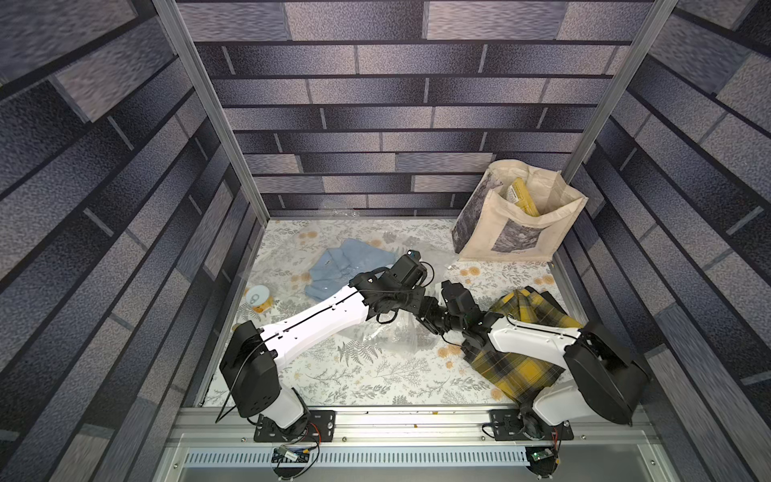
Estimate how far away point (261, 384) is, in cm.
41.8
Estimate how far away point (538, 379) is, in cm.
78.0
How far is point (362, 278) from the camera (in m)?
0.570
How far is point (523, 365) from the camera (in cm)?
80.9
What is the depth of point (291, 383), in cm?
82.4
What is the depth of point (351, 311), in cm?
51.3
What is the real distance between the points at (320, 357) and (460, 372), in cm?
41.5
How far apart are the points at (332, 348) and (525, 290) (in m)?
0.655
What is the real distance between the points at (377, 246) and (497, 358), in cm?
56.8
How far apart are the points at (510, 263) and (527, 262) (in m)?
0.065
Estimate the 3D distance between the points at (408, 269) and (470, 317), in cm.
21.8
